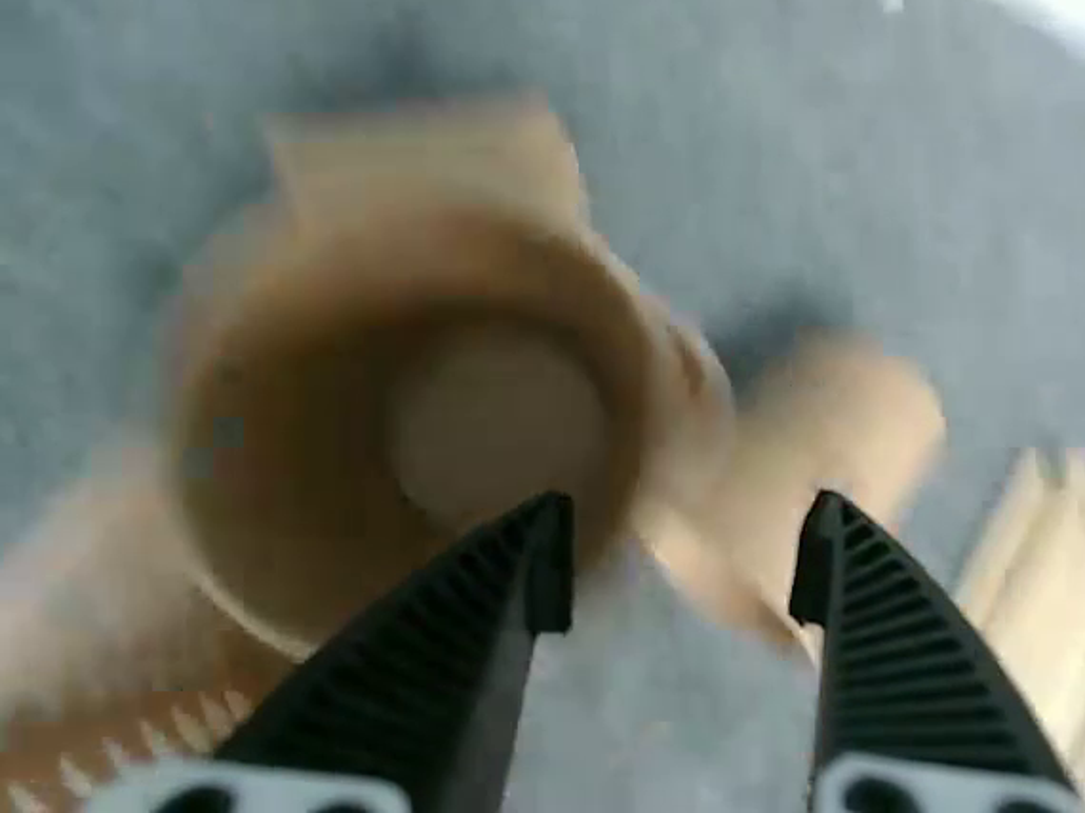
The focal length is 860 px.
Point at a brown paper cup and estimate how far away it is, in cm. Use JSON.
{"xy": [844, 417], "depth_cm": 26.6}
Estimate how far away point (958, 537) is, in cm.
31.5
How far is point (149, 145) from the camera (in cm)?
33.1
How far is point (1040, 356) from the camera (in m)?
0.337
